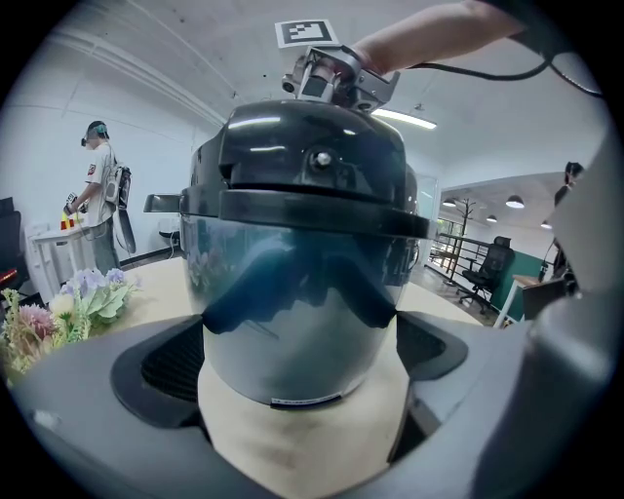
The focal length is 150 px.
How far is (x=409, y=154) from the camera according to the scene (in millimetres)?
3000

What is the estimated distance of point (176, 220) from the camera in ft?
6.508

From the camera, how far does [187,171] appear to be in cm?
238.3

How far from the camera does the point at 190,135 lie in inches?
84.13

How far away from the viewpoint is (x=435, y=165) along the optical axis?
2929 mm

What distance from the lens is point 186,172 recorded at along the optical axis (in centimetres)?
236.1

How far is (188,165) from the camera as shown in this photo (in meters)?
2.360

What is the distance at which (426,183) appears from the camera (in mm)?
3129
